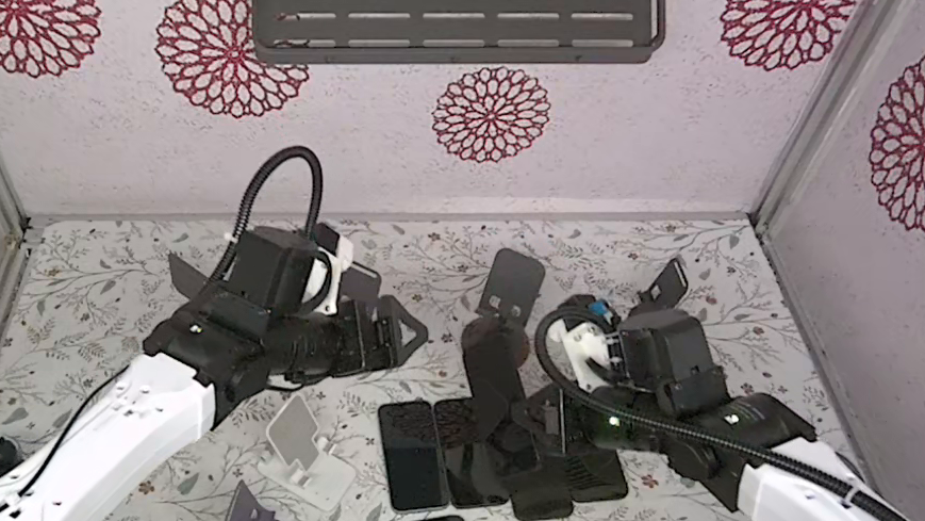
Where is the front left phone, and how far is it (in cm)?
(415, 468), 95.8 cm
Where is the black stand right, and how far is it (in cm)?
(672, 281), 103.5 cm
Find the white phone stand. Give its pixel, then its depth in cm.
(307, 461), 93.1 cm
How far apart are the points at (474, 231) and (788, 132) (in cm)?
47.9
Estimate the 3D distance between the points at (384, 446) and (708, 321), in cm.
50.4
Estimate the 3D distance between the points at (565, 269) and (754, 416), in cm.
60.9
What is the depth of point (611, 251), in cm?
120.5
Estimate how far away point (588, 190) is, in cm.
126.4
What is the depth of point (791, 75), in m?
1.095
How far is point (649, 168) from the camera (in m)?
1.227
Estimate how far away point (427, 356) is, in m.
1.077
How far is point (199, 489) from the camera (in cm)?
95.5
